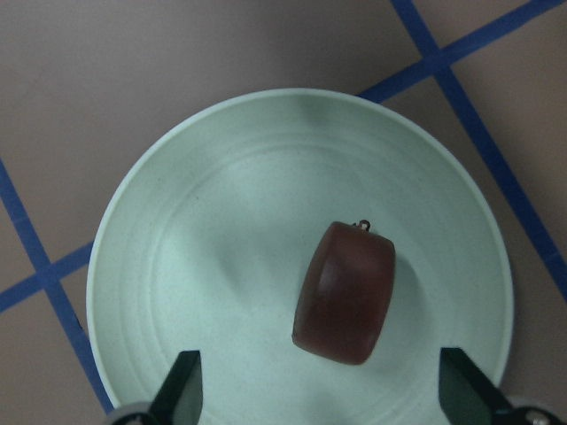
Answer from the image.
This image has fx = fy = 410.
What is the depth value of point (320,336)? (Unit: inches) 7.1 in
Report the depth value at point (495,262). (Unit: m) 0.190 m
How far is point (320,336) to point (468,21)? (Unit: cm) 18.0 cm
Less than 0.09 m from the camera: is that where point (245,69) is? No
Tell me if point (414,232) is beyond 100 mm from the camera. Yes
